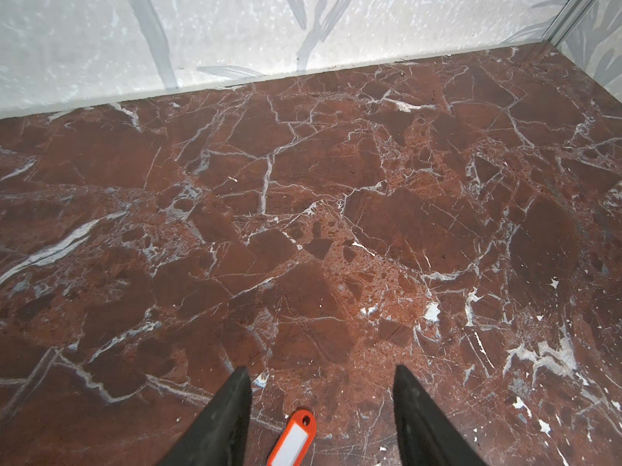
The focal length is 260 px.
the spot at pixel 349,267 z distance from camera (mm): 274
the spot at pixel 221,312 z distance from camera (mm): 245
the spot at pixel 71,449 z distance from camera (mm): 195
